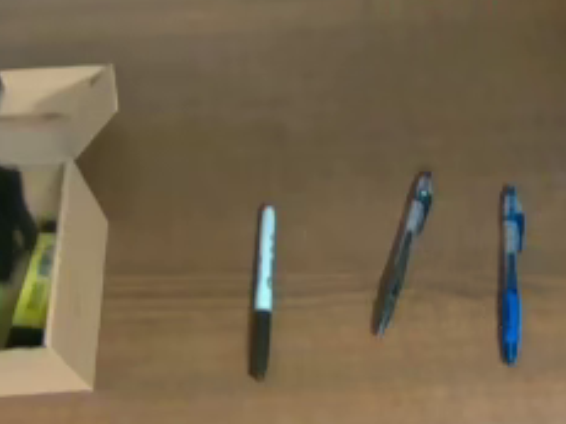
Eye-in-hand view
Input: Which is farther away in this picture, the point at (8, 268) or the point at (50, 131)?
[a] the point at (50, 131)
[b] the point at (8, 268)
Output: a
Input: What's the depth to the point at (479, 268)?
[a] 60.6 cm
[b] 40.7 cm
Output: a
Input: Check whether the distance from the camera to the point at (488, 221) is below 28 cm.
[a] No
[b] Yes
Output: a
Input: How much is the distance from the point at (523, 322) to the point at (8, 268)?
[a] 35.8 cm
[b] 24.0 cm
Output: a
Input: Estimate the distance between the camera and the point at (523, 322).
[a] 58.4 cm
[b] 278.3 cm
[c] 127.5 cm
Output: a
